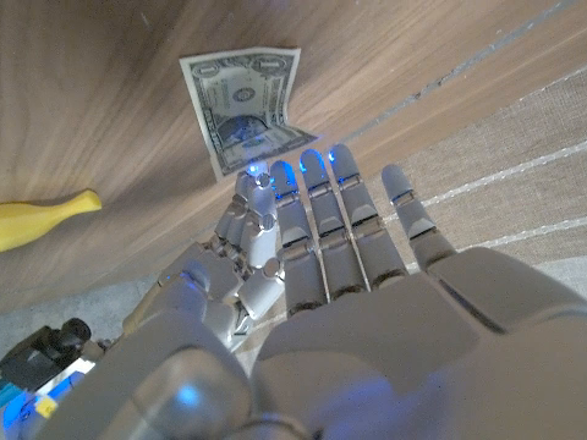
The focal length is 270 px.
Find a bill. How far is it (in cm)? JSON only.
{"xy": [245, 103], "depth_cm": 18.9}
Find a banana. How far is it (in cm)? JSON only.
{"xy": [21, 226], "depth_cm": 20.1}
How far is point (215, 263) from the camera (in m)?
0.235
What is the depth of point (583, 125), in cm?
43.3
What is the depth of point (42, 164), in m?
0.174
